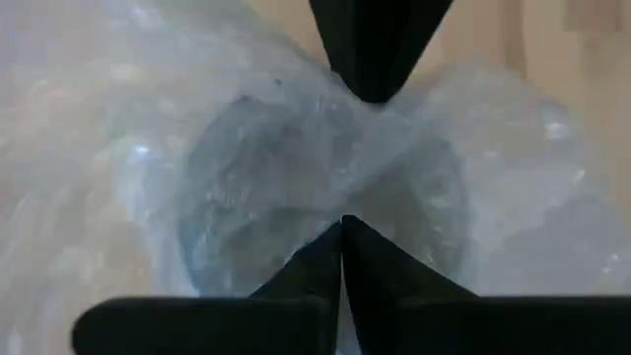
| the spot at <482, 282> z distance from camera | 0.17 meters |
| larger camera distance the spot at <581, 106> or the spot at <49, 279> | the spot at <581, 106> |
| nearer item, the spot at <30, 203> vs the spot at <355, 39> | the spot at <355, 39> |
